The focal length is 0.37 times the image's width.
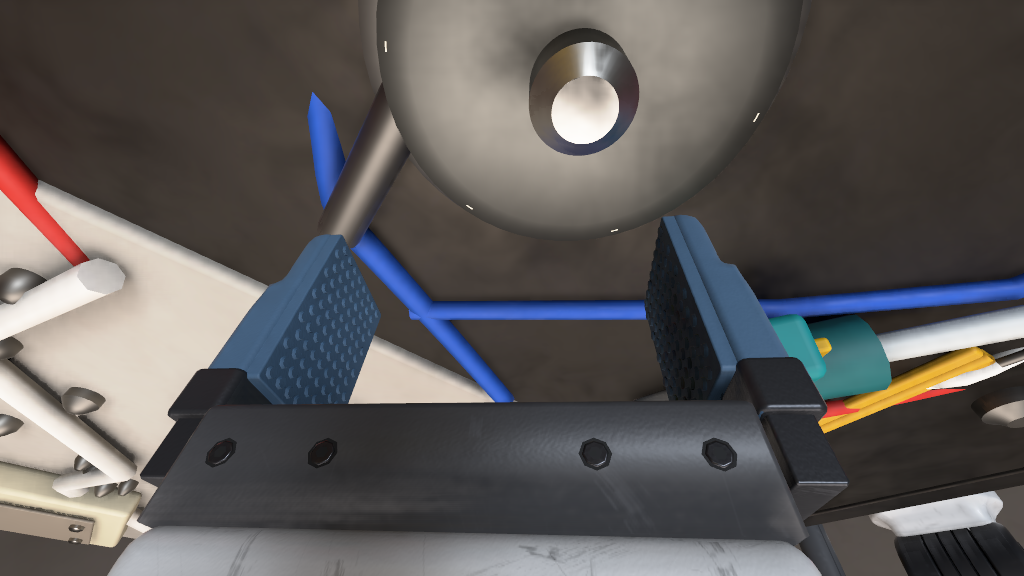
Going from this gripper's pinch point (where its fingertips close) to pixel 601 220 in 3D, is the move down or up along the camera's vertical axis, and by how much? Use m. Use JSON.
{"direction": "up", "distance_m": 0.033}

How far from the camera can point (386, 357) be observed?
1.239ft

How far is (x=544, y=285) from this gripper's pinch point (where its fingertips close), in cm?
18.8

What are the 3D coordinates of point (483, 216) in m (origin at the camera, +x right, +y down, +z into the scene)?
(-0.017, -0.042, 0.232)

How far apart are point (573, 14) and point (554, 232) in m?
0.108

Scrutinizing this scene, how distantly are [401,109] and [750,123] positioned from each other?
16.6 cm

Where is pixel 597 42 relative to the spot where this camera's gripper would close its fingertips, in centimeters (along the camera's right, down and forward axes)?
(3.4, -8.5, 1.5)

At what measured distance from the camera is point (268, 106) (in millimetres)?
228

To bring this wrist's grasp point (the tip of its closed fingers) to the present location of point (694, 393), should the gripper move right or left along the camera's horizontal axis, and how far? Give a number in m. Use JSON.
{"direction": "right", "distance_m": 0.045}

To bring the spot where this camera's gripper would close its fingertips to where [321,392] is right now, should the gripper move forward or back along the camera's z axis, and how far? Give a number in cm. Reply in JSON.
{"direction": "back", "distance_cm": 2.2}

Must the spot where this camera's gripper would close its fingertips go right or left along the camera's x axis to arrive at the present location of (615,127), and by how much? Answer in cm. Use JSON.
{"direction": "right", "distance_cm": 4.5}

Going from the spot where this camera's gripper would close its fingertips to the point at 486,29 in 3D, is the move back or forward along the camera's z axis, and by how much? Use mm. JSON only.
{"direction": "forward", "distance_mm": 32}

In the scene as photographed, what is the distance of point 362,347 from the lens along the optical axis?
13.2cm

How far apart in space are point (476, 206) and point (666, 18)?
4.80 inches

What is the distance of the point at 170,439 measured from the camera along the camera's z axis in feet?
0.252

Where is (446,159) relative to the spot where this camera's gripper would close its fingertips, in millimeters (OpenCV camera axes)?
(-30, -60, 73)

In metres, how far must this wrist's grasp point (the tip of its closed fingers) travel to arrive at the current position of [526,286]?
0.188

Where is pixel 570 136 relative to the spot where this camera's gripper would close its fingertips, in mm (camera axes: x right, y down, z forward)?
(27, -56, 31)

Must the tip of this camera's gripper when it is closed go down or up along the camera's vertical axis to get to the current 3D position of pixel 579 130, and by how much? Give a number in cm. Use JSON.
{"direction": "up", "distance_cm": 5.8}

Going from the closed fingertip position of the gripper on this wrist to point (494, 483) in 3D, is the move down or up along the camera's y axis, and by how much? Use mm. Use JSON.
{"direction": "down", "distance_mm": 34}
